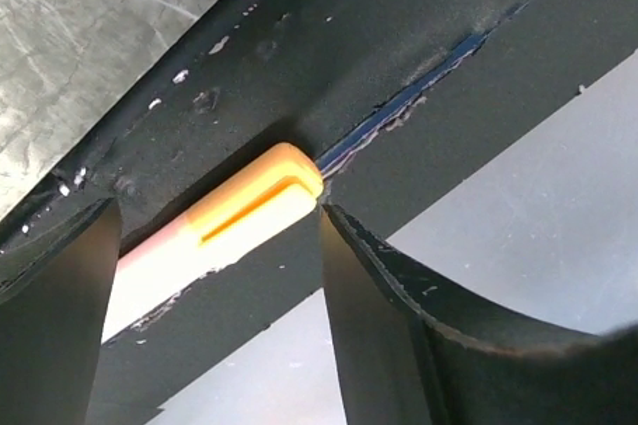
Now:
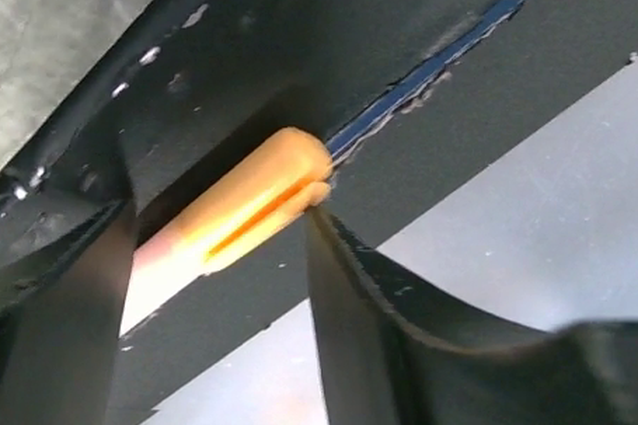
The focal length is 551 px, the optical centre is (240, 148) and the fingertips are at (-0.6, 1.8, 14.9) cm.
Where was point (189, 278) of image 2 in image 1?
[199, 273]
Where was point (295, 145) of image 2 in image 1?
[287, 157]
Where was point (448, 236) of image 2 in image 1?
[429, 246]
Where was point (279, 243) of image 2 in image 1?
[281, 244]
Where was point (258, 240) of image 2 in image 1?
[260, 239]
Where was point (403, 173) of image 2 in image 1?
[388, 184]
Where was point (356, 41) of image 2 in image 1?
[348, 69]
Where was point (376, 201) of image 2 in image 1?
[365, 209]
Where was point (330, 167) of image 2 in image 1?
[323, 177]
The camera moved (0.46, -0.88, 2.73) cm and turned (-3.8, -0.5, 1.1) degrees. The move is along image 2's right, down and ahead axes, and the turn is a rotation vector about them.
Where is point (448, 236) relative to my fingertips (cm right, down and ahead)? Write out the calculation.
In image 1: (429, 246)
Lens distortion: small
Corrected for the turn = (429, 246) rotated by (3.8, 0.5, -1.1) degrees = (434, 205)
Disparity in y = 205 - 236 = -31 px
Pixels from centre = 205 - 148 = 57 px
Depth = (focal length × move down - pixels from centre × move ahead) / disparity = (551 × (-0.88) - 57 × 2.73) / (-31) = (-484.88 - 155.61) / (-31) = -640.49 / (-31) = 20.7 cm
Right of the camera = (x - centre x) × depth / focal length = (448 - 240) × 20.7 / 551 = 7.8 cm
Down from the camera = (y - centre y) × depth / focal length = (236 - 148) × 20.7 / 551 = 3.3 cm
Offset = (right, down, depth) - fingertips = (7.8, 3.3, 20.7) - (-0.6, 1.8, 14.9) = (8.4, 1.5, 5.8) cm
Would the fingertips close on that exact spot? no
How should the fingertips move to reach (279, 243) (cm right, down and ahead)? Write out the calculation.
In image 1: (281, 244)
Lens distortion: small
Corrected for the turn = (281, 244) rotated by (3.8, 0.5, -1.1) degrees = (287, 206)
Disparity in y = 206 - 243 = -37 px
Pixels from centre = 206 - 148 = 58 px
Depth = (focal length × move down - pixels from centre × move ahead) / disparity = (551 × (-0.88) - 58 × 2.73) / (-37) = (-484.88 - 158.34) / (-37) = -643.22 / (-37) = 17.4 cm
Right of the camera = (x - centre x) × depth / focal length = (279 - 240) × 17.4 / 551 = 1.2 cm
Down from the camera = (y - centre y) × depth / focal length = (243 - 148) × 17.4 / 551 = 3.0 cm
Offset = (right, down, depth) - fingertips = (1.2, 3.0, 17.4) - (-0.6, 1.8, 14.9) = (1.8, 1.2, 2.5) cm
Would the fingertips close on that exact spot? no
